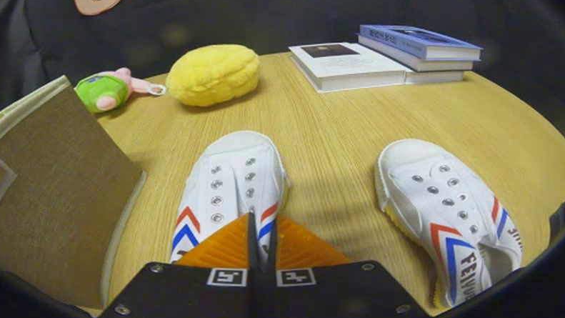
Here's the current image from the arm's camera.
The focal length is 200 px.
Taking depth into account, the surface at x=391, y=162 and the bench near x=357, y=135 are 2.6 inches apart.
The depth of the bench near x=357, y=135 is 8.1 inches.
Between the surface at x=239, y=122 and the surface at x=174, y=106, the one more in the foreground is the surface at x=239, y=122.
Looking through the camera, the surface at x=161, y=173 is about 7.5 inches away.
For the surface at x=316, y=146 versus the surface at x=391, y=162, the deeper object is the surface at x=316, y=146.
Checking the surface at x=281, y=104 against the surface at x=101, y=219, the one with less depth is the surface at x=101, y=219.
